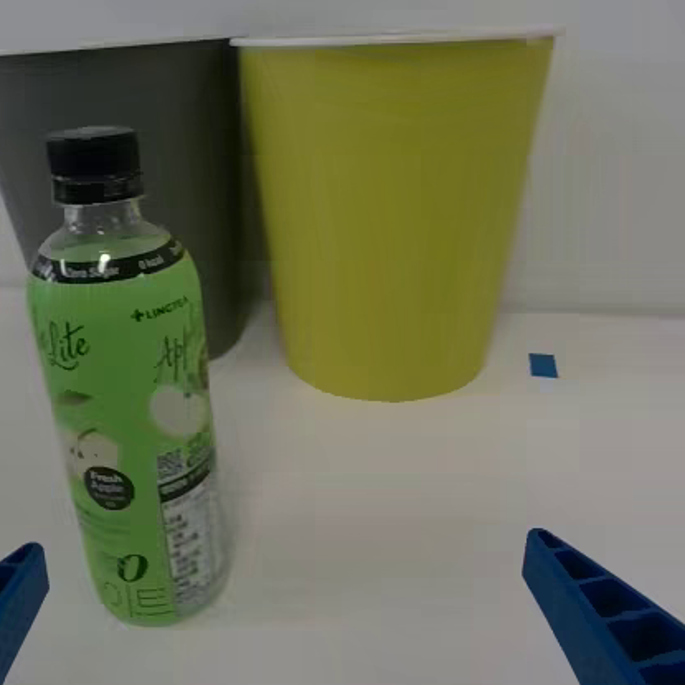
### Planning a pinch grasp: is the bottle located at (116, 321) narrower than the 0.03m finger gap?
no

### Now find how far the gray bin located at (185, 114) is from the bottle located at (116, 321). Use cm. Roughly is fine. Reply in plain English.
The distance of the bottle located at (116, 321) from the gray bin located at (185, 114) is about 23cm.

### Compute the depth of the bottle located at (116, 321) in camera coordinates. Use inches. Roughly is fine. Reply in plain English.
From the viewpoint of this photo, the bottle located at (116, 321) is 9in away.

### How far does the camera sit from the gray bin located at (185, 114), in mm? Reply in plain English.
The range from the camera to the gray bin located at (185, 114) is 404mm.

